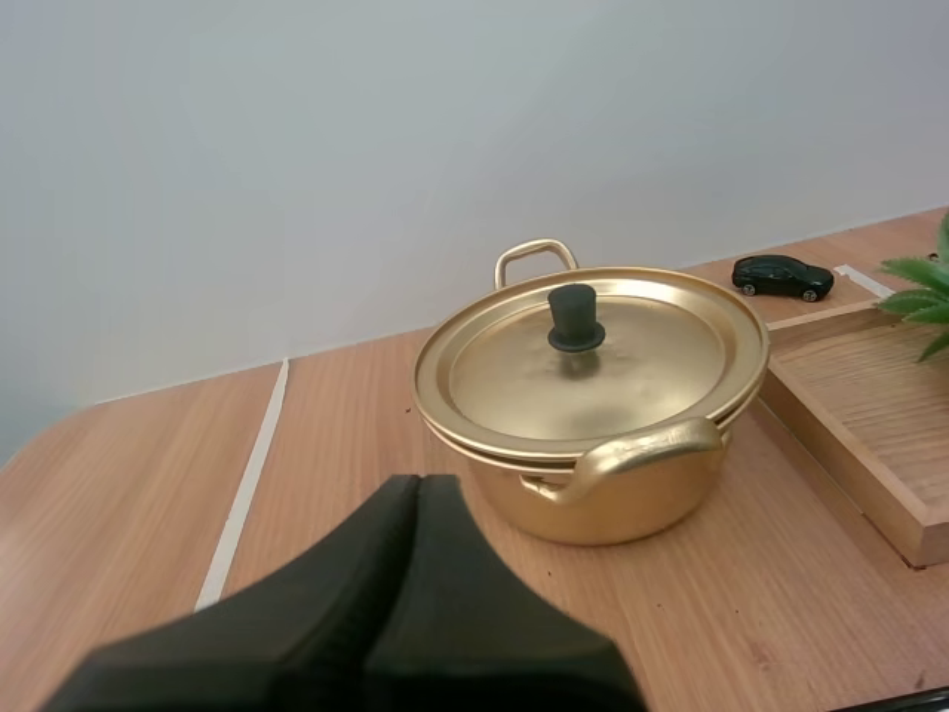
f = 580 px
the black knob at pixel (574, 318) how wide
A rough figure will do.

2 centimetres.

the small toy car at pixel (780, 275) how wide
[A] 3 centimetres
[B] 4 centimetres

[A]

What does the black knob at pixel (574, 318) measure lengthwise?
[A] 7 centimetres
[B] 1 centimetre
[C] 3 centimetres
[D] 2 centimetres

[C]

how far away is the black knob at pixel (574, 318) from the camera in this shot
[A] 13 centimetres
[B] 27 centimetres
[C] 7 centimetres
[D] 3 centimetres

[B]

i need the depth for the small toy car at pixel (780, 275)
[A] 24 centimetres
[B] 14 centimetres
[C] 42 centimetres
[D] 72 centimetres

[C]

